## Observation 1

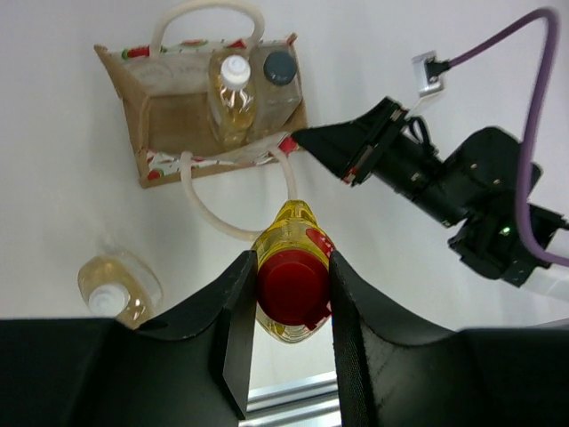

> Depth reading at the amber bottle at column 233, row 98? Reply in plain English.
The amber bottle at column 233, row 98 sits about 385 mm away.
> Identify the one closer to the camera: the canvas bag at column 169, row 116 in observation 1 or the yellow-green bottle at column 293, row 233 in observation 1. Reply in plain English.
The yellow-green bottle is closest.
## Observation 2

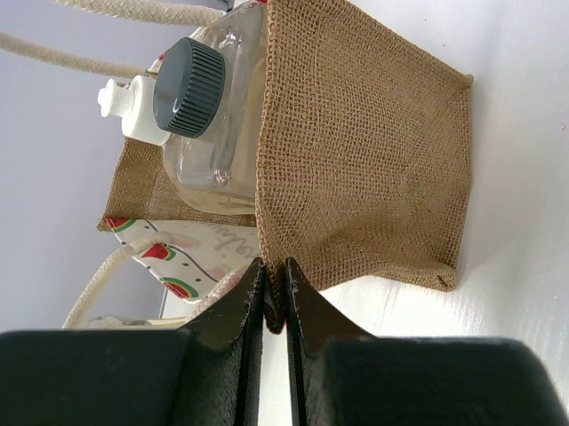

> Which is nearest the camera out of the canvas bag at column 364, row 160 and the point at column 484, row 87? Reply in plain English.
Pretty sure it's the canvas bag at column 364, row 160.
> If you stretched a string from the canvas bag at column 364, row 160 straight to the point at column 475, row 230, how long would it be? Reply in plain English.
It's about 99 mm.
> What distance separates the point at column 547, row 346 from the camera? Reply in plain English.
Estimated at 175 mm.
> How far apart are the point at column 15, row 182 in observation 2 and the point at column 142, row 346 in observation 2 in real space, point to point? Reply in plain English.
Best guess: 565 mm.
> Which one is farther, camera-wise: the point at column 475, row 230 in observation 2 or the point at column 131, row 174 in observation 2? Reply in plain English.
The point at column 131, row 174 in observation 2, I'd say.
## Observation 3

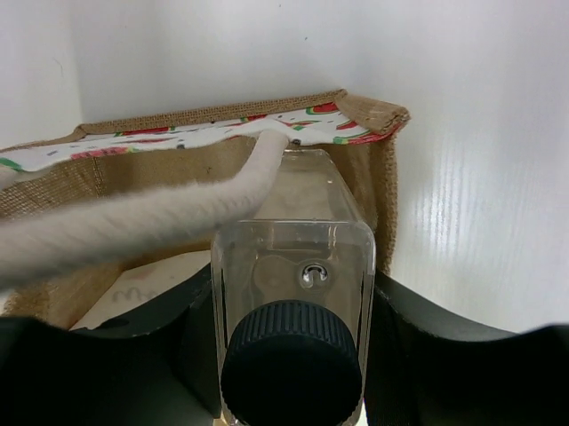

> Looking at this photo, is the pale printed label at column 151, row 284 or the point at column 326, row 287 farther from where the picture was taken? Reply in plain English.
That's the pale printed label at column 151, row 284.
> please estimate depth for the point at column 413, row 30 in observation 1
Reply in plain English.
Roughly 640 mm from the viewpoint.
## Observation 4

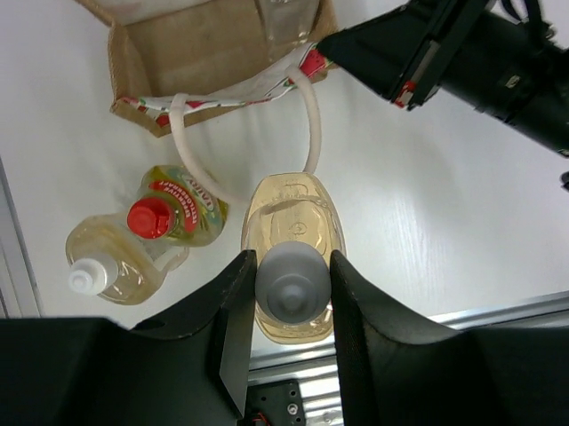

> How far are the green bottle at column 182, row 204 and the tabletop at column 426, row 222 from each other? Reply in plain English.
approx 322 mm
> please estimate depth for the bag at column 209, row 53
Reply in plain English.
Estimated at 415 mm.
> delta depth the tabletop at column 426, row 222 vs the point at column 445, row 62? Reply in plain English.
My estimate is 221 mm.
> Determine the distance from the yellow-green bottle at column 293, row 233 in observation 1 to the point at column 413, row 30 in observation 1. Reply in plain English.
Close to 642 mm.
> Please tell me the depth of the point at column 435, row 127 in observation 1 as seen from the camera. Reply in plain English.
Maybe 631 mm.
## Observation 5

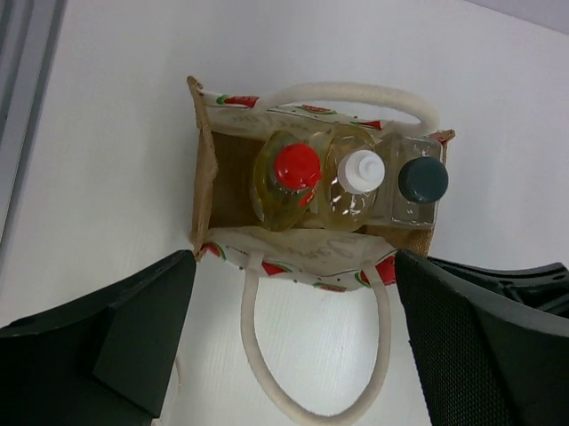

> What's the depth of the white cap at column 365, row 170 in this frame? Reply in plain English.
Maybe 241 mm.
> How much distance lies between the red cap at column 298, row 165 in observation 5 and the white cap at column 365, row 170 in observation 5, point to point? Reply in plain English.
Just about 52 mm.
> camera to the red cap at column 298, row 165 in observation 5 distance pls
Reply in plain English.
I'd say 218 mm.
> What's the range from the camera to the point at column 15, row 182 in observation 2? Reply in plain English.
Depth: 470 mm.
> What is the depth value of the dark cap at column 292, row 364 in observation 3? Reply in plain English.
About 79 mm from the camera.
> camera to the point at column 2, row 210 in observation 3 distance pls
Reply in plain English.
Roughly 172 mm from the viewpoint.
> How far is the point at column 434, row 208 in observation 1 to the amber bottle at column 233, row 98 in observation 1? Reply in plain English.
Best guess: 249 mm.
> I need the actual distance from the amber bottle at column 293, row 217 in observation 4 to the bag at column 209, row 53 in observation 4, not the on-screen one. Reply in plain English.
I'd say 327 mm.
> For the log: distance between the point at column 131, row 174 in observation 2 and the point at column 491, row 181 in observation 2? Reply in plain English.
It comes to 248 mm.
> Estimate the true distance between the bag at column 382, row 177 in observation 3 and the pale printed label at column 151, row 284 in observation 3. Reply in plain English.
It's about 187 mm.
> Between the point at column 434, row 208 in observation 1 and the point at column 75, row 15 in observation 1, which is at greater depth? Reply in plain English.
The point at column 75, row 15 in observation 1.
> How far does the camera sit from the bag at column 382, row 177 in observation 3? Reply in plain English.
141 mm or so.
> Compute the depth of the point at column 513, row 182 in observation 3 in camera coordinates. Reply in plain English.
Close to 285 mm.
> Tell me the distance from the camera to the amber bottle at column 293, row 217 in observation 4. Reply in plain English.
The camera is 171 mm from the amber bottle at column 293, row 217 in observation 4.
